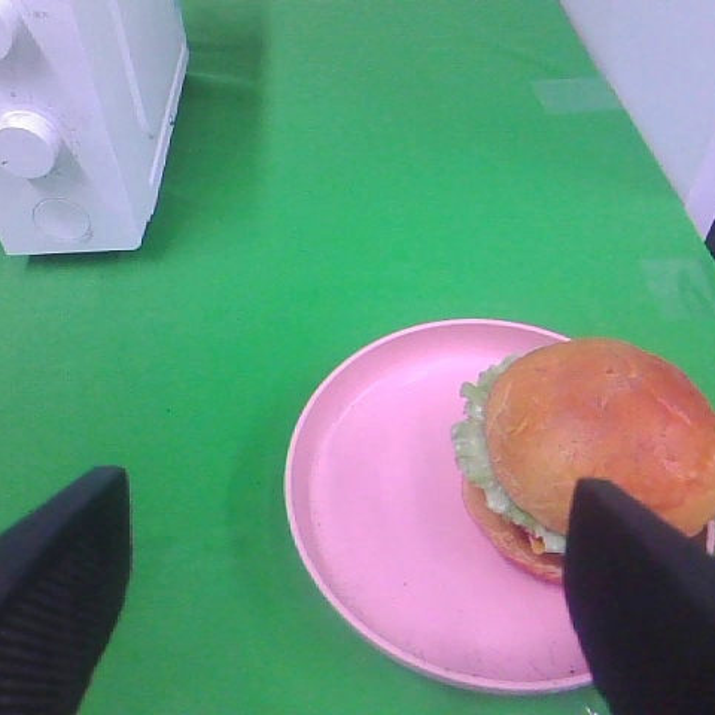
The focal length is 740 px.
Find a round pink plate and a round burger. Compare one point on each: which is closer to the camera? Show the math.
Round pink plate: pixel (371, 514), depth: about 39.1 cm
Round burger: pixel (593, 449), depth: about 31.0 cm
Comparison: 31.0 < 39.1
Closer to the camera: round burger
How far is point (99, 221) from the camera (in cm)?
49.4
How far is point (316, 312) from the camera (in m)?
0.49
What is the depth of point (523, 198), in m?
0.57
